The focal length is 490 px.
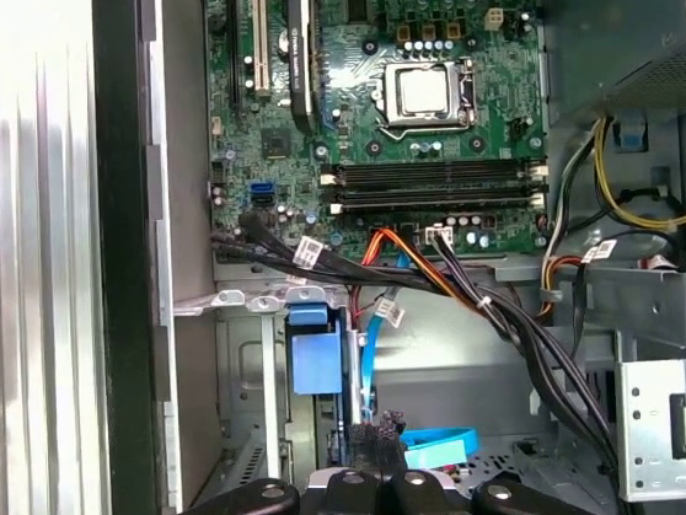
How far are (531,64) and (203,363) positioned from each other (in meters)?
0.318

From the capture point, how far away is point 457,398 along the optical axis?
372mm

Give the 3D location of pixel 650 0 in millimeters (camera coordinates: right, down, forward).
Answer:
(154, -128, 238)

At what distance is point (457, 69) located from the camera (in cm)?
35.3

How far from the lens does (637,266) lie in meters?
0.306

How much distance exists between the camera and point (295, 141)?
1.163ft

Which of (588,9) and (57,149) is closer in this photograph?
(588,9)

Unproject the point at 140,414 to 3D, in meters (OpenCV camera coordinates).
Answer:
(-0.082, 0.064, 0.197)

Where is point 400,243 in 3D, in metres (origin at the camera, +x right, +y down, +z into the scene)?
(0.037, -0.009, 0.313)

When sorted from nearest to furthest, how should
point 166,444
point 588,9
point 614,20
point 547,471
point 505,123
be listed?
1. point 166,444
2. point 614,20
3. point 588,9
4. point 547,471
5. point 505,123

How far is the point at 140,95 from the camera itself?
199mm

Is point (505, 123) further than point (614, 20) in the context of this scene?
Yes

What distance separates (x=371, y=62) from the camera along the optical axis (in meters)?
0.355

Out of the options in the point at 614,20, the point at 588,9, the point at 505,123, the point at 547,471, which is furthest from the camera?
the point at 505,123

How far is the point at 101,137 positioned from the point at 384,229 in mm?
183

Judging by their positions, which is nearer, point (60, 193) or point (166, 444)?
point (166, 444)

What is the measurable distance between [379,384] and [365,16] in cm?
27.5

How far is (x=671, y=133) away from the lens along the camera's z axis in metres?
0.364

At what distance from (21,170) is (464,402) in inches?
15.20

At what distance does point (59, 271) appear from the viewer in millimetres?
374

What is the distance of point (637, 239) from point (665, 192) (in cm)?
5.5

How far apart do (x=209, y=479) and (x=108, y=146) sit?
217 millimetres

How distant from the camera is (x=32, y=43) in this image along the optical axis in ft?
1.229
